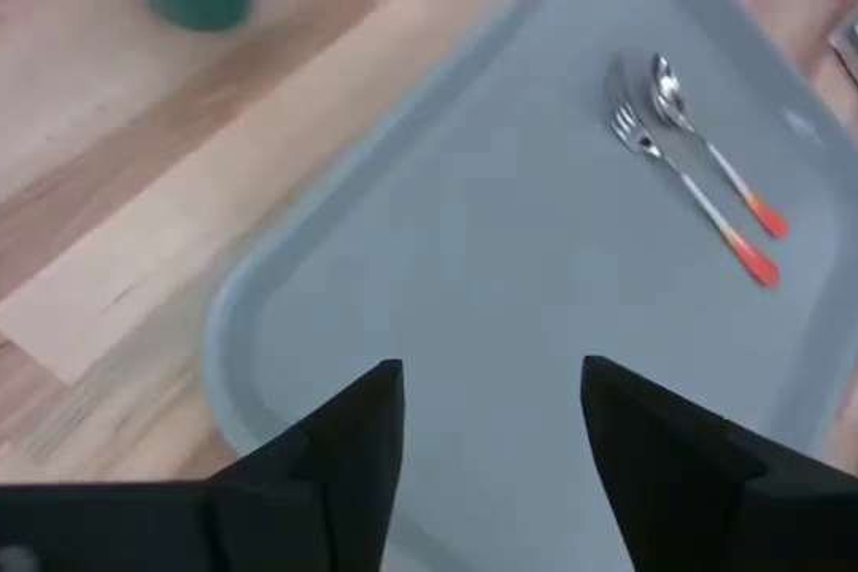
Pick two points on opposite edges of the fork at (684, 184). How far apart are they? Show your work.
Actual span ≈ 17.9 cm
Endpoints: (612, 89), (758, 281)
Span in the image = √((758 − 612)² + (281 − 89)²) = 241 px
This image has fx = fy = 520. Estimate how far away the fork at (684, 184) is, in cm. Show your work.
Distance from the camera = focal length × actual span ÷ span in the image = 520 × 17.9 ÷ 241 = 38.6 cm
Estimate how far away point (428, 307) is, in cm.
28.7
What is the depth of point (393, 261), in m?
0.28
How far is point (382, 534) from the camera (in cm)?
8.5
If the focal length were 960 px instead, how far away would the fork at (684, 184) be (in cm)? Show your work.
Distance from the camera = focal length × actual span ÷ span in the image = 960 × 17.9 ÷ 241 = 71.3 cm
